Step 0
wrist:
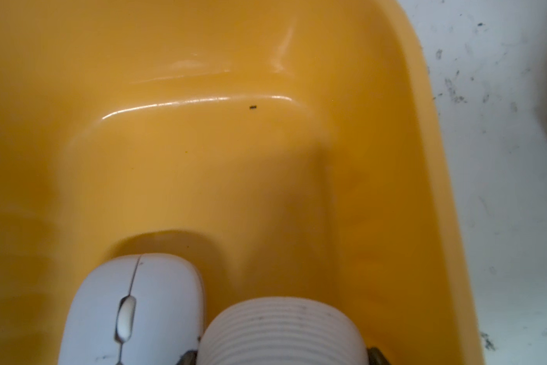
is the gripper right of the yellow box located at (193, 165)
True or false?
true
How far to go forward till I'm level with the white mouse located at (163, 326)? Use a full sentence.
The remaining forward travel before the fingers are even with the white mouse located at (163, 326) is 1.1 centimetres.
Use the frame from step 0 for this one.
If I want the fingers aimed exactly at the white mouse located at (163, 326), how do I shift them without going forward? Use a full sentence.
The alignment correction needed for the white mouse located at (163, 326) in the end effector's frame is 4.7 centimetres left and 0.4 centimetres up.
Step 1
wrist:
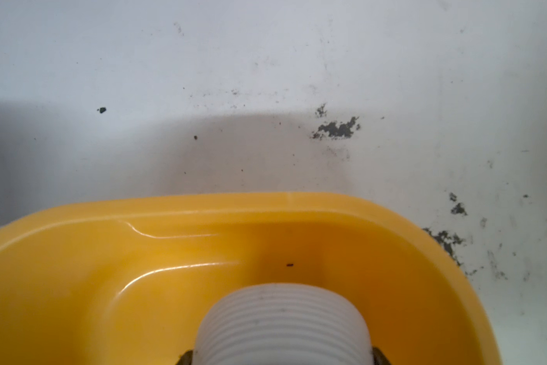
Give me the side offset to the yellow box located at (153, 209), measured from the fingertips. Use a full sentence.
The lateral move that lines the hand up with the yellow box located at (153, 209) is 3.8 centimetres left.
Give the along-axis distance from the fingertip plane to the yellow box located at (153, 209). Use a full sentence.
Along where the gripper points, the separation between its tips and the yellow box located at (153, 209) is 0.7 centimetres.
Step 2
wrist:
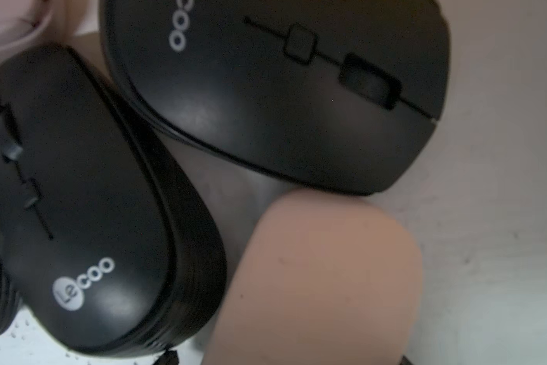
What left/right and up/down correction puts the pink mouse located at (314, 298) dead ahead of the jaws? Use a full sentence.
To line the gripper up with the pink mouse located at (314, 298), it should move 0.9 centimetres right and 3.3 centimetres up.
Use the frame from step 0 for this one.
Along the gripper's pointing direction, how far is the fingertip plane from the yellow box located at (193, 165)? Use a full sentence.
The fingertips would draw level with the yellow box located at (193, 165) after a forward move of 6.7 centimetres.
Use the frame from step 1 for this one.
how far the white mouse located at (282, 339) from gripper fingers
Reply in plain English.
Distance from the fingertips to the white mouse located at (282, 339): 3.3 centimetres.
